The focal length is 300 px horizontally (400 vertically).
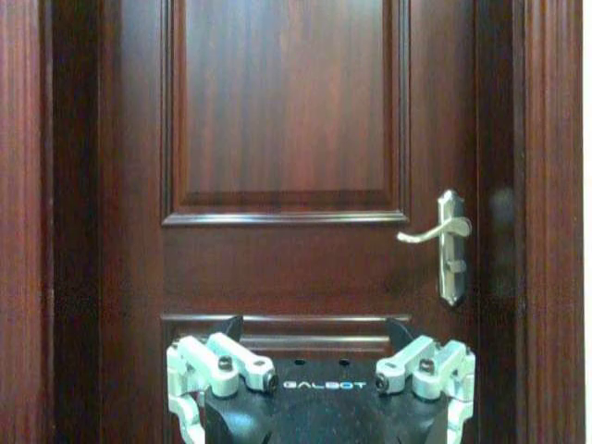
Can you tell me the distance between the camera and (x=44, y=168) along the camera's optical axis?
1.442 ft

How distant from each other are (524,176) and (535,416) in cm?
24.2

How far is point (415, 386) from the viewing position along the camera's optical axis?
12.2 cm

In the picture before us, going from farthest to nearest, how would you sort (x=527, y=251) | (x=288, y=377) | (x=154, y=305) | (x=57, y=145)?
1. (x=154, y=305)
2. (x=57, y=145)
3. (x=527, y=251)
4. (x=288, y=377)

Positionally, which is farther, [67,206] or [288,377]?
[67,206]

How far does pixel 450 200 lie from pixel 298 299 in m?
0.29

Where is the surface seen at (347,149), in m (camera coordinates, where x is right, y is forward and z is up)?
(0.079, 0.523, 0.097)

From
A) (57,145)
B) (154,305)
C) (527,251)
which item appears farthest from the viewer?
(154,305)

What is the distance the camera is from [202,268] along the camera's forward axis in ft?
1.75

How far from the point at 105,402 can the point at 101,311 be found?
125mm

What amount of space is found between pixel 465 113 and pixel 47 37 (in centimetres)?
66.1

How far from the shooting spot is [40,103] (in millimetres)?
434

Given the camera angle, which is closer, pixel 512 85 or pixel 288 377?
pixel 288 377

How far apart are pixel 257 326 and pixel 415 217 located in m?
0.31

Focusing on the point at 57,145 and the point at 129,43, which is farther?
the point at 129,43

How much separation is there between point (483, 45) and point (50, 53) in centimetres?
67.2

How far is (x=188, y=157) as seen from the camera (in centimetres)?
53.6

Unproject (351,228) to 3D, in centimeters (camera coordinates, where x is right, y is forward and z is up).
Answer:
(8.5, 52.1, -0.6)

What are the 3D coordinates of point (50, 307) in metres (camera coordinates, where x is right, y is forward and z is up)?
(-0.374, 0.441, -0.093)

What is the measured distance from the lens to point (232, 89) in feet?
1.75

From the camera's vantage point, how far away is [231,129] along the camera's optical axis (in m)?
0.53

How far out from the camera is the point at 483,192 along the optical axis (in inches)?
19.36

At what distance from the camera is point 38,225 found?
43.4cm
